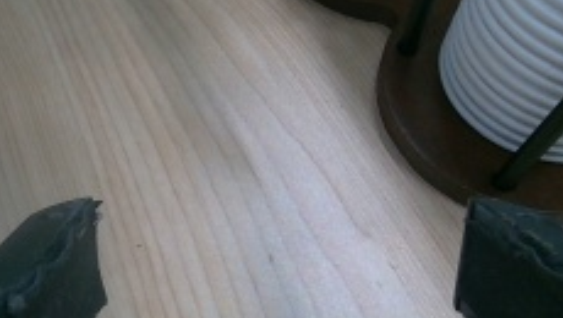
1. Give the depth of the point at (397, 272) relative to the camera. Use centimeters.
That's 18.0 cm.
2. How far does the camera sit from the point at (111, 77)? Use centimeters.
That's 22.0 cm.
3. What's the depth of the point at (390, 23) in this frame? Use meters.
0.234 m or so.
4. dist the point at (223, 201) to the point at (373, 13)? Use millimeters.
Roughly 106 mm.
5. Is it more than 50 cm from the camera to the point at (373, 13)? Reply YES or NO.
NO
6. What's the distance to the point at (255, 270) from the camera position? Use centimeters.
I'd say 17.8 cm.
